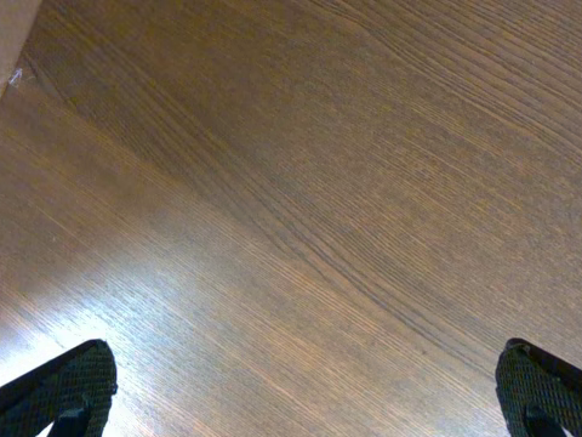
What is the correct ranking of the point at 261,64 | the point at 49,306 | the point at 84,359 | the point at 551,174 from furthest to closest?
the point at 49,306, the point at 261,64, the point at 551,174, the point at 84,359

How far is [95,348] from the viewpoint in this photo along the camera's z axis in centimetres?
9.0

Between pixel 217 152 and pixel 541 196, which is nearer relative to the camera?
pixel 541 196

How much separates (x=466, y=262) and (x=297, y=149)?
0.154 m

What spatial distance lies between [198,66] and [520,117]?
0.820 feet

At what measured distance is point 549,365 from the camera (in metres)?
0.074

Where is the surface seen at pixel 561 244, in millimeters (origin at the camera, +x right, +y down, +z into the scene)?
(193, 18, 268)

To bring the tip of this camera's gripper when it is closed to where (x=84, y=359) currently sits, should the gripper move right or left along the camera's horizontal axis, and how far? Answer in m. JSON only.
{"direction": "left", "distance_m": 0.048}

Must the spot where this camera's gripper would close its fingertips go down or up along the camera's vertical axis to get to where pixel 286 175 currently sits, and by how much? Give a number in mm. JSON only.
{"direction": "up", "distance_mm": 68}

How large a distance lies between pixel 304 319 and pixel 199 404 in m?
0.128

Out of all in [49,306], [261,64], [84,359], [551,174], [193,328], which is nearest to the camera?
[84,359]

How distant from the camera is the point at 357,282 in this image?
30.7 cm

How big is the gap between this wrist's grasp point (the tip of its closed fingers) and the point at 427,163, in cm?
22.8

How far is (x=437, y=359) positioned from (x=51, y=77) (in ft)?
1.336

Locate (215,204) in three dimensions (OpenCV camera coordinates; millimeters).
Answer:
(-63, -12, 331)

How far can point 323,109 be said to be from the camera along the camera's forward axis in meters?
0.303

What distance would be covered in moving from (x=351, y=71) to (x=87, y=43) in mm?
231

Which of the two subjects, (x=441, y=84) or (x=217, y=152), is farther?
(x=217, y=152)

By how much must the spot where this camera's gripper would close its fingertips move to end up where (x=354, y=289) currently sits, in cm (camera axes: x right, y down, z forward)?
(4.6, 2.2, 21.3)

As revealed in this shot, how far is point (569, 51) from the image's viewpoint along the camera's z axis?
25.8cm

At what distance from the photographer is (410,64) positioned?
28.4cm

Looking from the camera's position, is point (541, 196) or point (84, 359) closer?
point (84, 359)

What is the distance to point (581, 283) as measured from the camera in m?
0.267

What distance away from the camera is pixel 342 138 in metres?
0.301

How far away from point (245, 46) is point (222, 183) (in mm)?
110

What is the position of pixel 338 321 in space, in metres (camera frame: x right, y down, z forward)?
(0.039, 0.082, 0.313)

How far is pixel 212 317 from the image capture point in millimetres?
341
